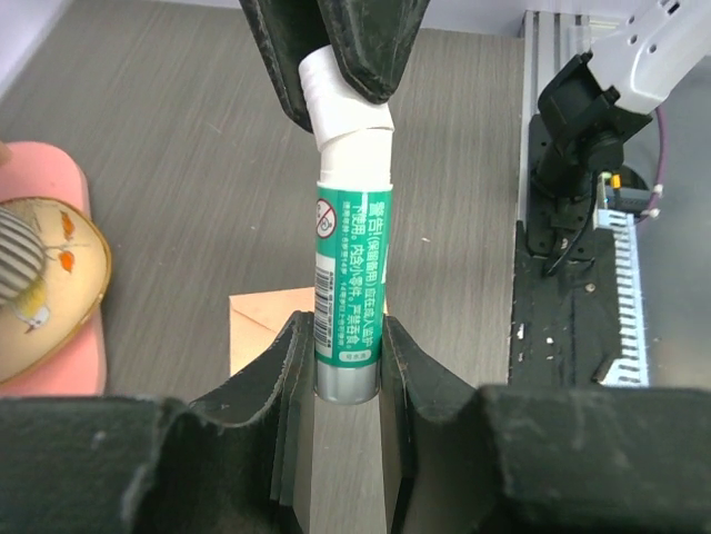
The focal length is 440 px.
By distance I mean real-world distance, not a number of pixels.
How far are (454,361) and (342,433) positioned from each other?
0.126 meters

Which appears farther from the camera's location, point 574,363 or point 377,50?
point 574,363

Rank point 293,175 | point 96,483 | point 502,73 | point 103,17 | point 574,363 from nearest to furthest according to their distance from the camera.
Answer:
point 96,483 < point 574,363 < point 293,175 < point 502,73 < point 103,17

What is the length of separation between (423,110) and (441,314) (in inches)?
10.92

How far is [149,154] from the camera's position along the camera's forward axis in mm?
545

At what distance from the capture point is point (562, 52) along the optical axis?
0.600 meters

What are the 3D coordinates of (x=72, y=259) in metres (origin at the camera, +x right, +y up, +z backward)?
(-0.286, 0.010, -0.436)

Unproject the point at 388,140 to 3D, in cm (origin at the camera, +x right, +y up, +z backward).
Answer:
(0.8, 3.1, -10.7)

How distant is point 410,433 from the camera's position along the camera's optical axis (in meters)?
0.071

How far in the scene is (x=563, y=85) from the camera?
1.273ft

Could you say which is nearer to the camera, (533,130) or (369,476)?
(369,476)

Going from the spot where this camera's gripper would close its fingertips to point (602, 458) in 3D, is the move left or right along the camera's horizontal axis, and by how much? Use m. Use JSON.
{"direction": "right", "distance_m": 0.021}

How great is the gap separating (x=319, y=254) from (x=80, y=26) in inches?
30.49

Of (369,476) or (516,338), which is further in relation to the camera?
(516,338)

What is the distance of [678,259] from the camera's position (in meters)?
0.458

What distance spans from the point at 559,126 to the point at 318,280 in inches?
14.34

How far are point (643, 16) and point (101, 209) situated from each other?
0.564 m

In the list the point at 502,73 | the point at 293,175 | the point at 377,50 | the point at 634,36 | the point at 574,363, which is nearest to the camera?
the point at 377,50

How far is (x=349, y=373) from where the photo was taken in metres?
0.119

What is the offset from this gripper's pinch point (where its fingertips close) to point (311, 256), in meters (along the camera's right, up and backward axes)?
(-0.045, 0.032, -0.325)

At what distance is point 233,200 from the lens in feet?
1.673

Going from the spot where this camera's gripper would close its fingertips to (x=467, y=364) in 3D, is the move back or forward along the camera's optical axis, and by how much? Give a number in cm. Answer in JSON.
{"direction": "forward", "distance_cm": 27.0}

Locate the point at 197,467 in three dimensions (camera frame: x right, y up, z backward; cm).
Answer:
(-1.6, -2.0, -4.5)

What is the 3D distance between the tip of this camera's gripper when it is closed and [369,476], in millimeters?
282

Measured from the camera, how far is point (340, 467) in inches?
15.08

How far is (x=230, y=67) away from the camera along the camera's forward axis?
608 mm

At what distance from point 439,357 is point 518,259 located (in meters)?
0.140
